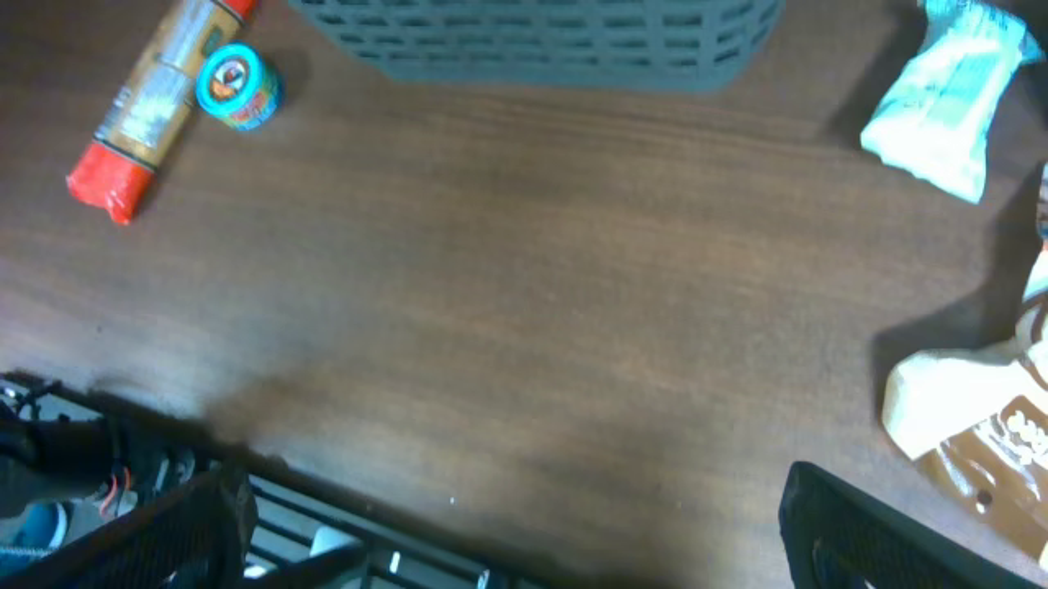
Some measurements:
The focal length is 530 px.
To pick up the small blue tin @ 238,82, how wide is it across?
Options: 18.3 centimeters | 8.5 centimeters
8.5 centimeters
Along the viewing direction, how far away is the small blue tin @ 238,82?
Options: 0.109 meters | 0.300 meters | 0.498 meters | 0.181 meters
0.498 meters
